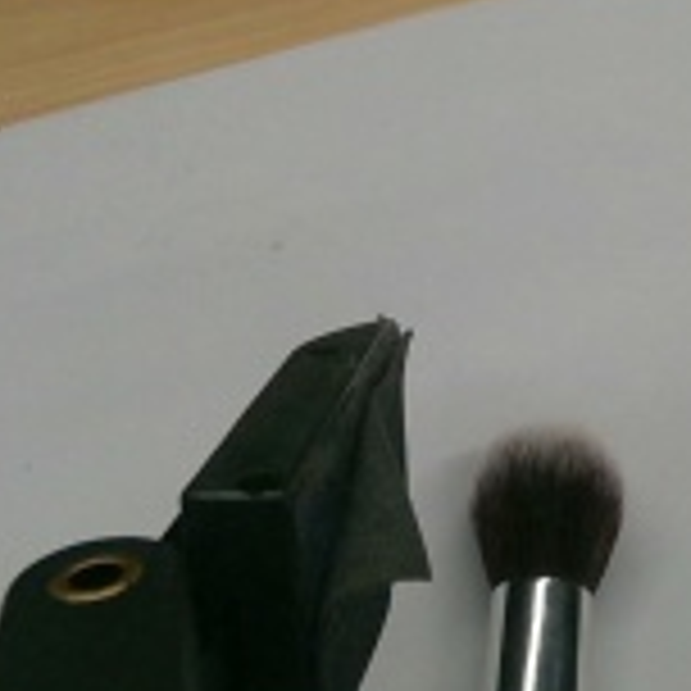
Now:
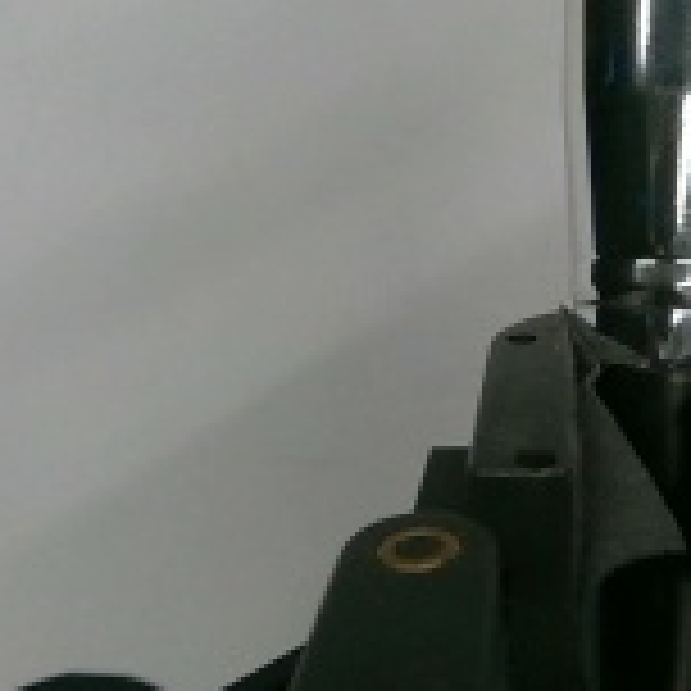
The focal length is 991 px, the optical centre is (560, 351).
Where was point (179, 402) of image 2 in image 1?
out of view
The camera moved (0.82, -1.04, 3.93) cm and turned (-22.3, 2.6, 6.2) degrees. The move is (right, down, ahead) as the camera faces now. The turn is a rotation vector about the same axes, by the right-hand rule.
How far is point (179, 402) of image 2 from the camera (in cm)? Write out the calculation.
In image 1: out of view, so can't triangulate
Depth ~ 16.2 cm
